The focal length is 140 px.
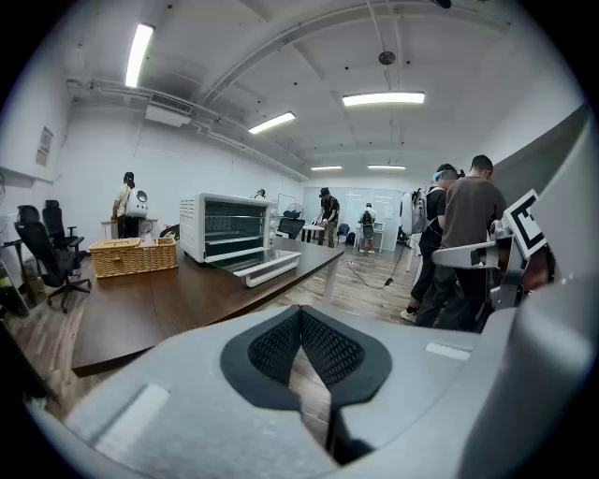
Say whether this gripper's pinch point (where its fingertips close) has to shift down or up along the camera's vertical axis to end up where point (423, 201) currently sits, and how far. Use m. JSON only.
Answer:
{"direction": "up", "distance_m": 0.415}

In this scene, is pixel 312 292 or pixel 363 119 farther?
pixel 363 119

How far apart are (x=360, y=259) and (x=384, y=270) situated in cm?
73.0

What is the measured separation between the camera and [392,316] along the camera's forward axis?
1.303 m

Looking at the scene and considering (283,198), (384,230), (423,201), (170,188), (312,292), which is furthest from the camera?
(283,198)

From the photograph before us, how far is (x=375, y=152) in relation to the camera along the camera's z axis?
420.2 cm

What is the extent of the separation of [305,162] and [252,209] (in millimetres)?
5661

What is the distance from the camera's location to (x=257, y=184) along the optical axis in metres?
4.611

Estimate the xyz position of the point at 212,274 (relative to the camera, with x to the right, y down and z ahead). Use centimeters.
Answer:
(-28.8, 12.4, 42.8)

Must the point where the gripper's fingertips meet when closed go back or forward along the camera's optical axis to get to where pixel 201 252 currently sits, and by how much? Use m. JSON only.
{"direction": "forward", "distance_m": 0.337}

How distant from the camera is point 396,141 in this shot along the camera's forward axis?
3.429 metres

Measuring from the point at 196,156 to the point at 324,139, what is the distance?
3.884 meters

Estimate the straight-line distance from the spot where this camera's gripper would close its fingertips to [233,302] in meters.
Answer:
0.279

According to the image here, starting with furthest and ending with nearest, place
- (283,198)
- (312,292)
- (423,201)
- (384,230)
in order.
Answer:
(283,198)
(384,230)
(312,292)
(423,201)

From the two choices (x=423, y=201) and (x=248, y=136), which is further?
(x=248, y=136)

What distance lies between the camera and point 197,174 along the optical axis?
2.967 meters

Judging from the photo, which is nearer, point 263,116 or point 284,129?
point 263,116

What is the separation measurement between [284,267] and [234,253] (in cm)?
23.7

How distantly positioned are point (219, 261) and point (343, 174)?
6.234 m

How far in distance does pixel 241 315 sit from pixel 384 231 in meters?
5.569

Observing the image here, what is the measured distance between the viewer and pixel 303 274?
522 millimetres

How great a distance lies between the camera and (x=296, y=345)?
3.75 inches

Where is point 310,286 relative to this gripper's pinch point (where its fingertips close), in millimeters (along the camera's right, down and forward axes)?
(161, 640, 1831)

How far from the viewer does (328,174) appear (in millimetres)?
5928

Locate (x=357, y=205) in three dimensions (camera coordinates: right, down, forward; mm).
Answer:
(2330, -1300, 5302)

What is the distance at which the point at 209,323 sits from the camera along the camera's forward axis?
22.8cm

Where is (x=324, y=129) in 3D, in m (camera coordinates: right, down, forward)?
(0.777, -3.254, 3.593)
